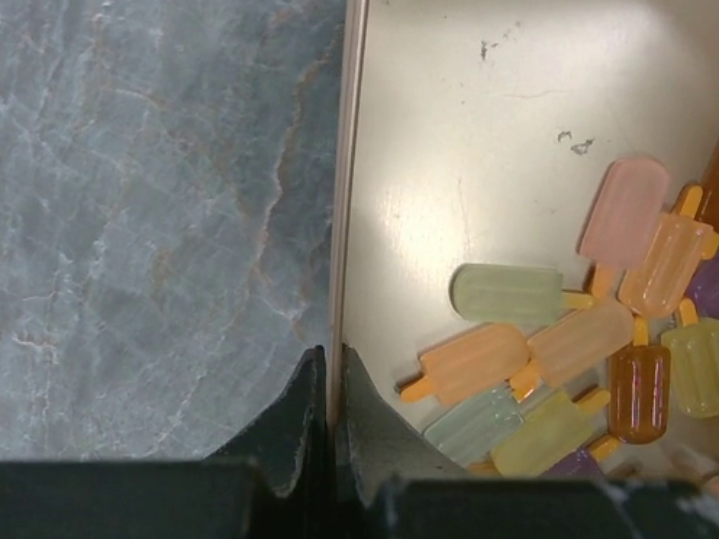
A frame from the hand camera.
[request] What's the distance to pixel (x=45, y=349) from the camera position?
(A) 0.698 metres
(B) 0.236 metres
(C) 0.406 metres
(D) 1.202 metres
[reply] B
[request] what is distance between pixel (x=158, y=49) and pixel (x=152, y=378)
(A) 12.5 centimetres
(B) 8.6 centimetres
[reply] A
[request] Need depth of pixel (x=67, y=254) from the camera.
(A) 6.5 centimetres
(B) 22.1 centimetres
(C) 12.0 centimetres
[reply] B
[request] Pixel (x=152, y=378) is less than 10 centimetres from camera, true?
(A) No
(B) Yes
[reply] A
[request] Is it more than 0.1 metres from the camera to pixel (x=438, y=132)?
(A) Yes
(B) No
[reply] A
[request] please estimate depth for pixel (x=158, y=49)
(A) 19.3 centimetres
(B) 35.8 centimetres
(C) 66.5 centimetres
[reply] A
